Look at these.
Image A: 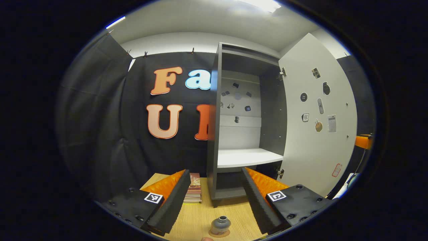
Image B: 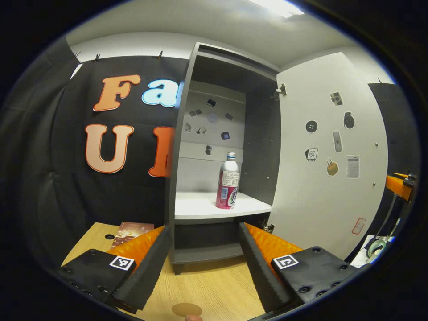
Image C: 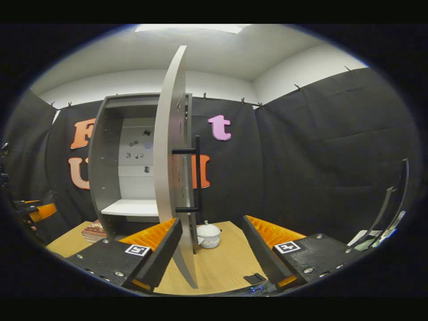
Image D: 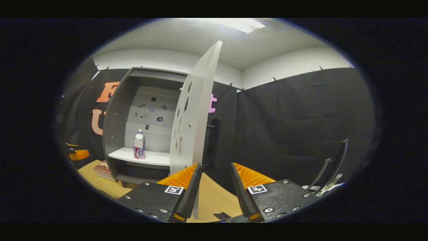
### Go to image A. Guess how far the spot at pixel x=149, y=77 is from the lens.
about 779 mm

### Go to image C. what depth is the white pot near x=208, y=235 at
about 660 mm

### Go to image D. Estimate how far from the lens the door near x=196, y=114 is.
about 168 mm

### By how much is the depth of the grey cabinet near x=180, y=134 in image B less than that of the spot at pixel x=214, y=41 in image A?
553 mm

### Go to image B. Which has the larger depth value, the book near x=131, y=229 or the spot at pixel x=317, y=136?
the book near x=131, y=229

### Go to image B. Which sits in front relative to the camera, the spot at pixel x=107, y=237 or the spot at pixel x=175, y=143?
the spot at pixel x=175, y=143

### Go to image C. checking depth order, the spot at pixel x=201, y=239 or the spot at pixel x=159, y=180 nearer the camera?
the spot at pixel x=159, y=180

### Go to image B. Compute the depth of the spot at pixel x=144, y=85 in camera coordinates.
about 676 mm

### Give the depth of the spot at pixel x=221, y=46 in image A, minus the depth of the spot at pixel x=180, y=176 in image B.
-193 mm

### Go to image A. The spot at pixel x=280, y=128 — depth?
about 470 mm

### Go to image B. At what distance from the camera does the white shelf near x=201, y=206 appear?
about 415 mm

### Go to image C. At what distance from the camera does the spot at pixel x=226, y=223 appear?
about 1029 mm

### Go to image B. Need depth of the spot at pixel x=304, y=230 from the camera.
about 297 mm

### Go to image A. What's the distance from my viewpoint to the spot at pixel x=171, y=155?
about 781 mm

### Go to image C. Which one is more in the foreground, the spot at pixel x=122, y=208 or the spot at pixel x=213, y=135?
the spot at pixel x=122, y=208

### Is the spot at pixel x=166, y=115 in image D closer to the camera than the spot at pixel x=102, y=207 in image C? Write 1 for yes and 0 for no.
0

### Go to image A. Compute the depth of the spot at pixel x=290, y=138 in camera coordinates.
about 391 mm

